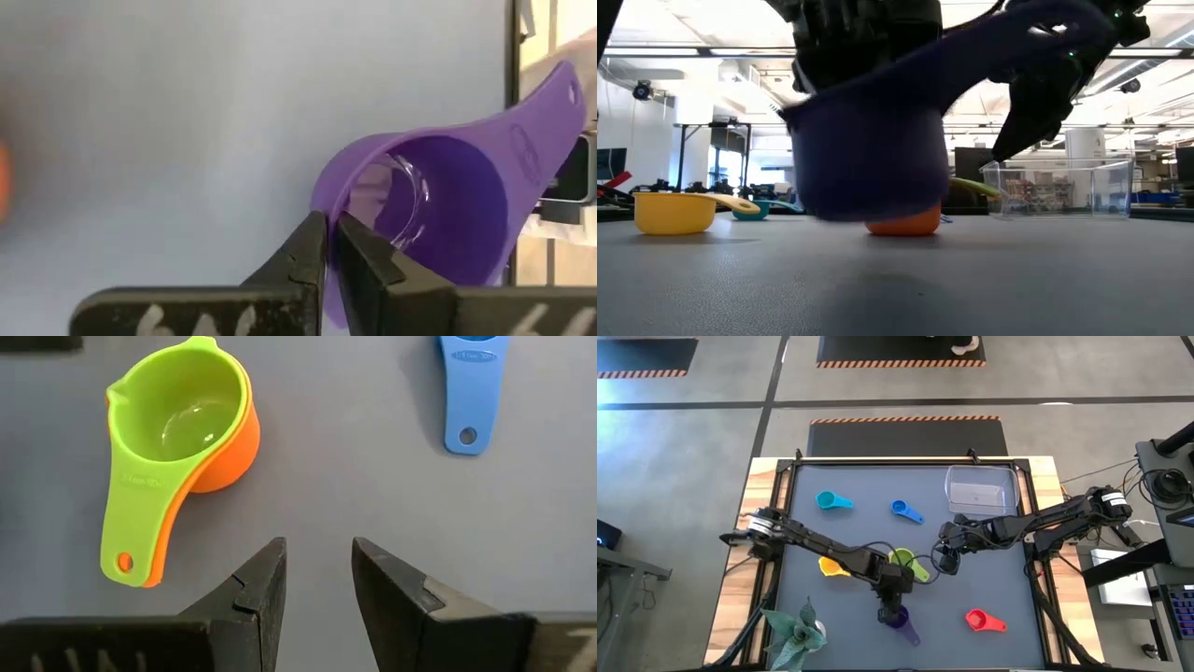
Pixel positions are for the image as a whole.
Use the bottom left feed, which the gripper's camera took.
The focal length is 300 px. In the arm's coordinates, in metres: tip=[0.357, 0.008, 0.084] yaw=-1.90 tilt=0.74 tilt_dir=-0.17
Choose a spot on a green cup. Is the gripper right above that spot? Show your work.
Green cup: pixel (178, 429)
Going straight down, the gripper lands at: (337, 585)
Error right in the image: about -0.103 m
Error up in the image: about 0.101 m
Image right, in the arm's axes = (cos(yaw), sin(yaw)) = (cos(-1.90), sin(-1.90)) = (-0.323, -0.946)
Image up, in the arm's axes = (-sin(yaw), cos(yaw)) = (0.946, -0.323)
Move = error right * image right + error up * image up = -0.103 * (-0.323, -0.946) + 0.101 * (0.946, -0.323) = (0.129, 0.065) m
Target = tip + move = (0.357, 0.008) + (0.129, 0.065) = (0.486, 0.073) m
Length of the move = sqrt(0.129^2 + 0.065^2) = 0.144 m
Lined up (within 0.02 m)? 0.144 >= 0.02, so no
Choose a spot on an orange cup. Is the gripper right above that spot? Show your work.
Orange cup: pixel (224, 457)
Going straight down, the gripper lands at: (337, 585)
Error right in the image: about -0.059 m
Error up in the image: about 0.063 m
Image right, in the arm's axes = (cos(yaw), sin(yaw)) = (cos(-1.90), sin(-1.90)) = (-0.323, -0.946)
Image up, in the arm's axes = (-sin(yaw), cos(yaw)) = (0.946, -0.323)
Move = error right * image right + error up * image up = -0.059 * (-0.323, -0.946) + 0.063 * (0.946, -0.323) = (0.079, 0.035) m
Target = tip + move = (0.357, 0.008) + (0.079, 0.035) = (0.436, 0.043) m
Length of the move = sqrt(0.079^2 + 0.035^2) = 0.086 m
Lined up (within 0.02 m)? 0.086 >= 0.02, so no
